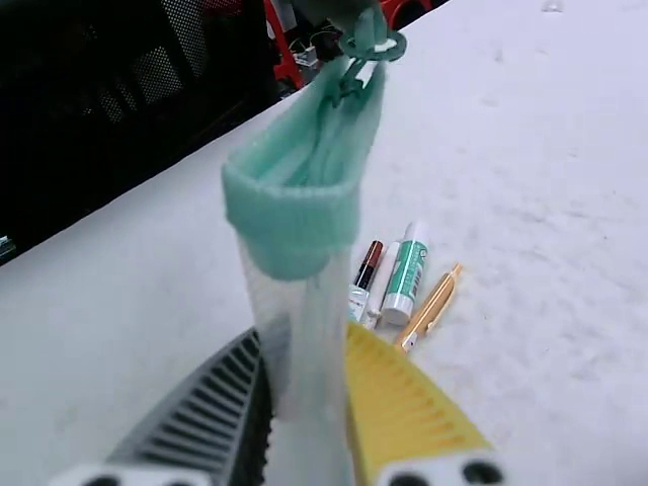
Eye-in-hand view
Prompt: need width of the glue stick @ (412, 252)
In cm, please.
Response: about 2.0 cm

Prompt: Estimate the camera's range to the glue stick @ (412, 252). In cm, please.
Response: about 32.8 cm

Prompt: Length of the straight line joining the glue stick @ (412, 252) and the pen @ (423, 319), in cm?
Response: about 5.1 cm

